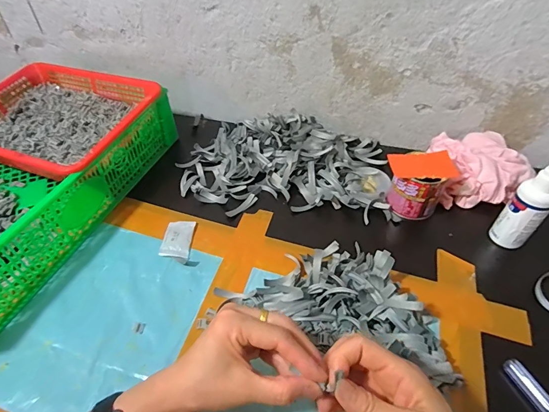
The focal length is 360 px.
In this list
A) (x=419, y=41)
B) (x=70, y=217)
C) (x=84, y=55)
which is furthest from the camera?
(x=84, y=55)

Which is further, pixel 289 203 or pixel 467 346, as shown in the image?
pixel 289 203

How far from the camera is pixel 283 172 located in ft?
1.867

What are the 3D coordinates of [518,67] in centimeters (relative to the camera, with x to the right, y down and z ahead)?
(32.4, -18.5, 51.4)

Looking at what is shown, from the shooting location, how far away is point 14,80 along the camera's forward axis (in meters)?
0.612

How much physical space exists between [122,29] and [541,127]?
27.70 inches

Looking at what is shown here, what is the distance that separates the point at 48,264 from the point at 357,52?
21.08 inches

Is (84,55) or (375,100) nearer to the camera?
(375,100)

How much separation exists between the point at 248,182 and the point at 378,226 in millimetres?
207

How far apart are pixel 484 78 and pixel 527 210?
0.206 m

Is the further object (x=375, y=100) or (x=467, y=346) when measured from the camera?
(x=375, y=100)

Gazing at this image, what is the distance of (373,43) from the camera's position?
0.541 metres

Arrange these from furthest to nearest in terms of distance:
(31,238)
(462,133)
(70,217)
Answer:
1. (462,133)
2. (70,217)
3. (31,238)

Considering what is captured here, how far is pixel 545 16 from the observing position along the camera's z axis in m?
0.470

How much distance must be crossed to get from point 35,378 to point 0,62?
75.0cm

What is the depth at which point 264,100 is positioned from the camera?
65.3 cm

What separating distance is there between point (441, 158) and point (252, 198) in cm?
26.6

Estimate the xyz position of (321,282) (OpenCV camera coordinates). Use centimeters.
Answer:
(5.3, 9.0, 42.6)

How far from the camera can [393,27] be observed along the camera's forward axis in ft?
1.706

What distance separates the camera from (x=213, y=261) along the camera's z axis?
467 millimetres

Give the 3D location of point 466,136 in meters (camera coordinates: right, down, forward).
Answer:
(0.295, -0.108, 0.586)

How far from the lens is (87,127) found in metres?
0.580

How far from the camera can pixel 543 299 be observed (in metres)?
0.439
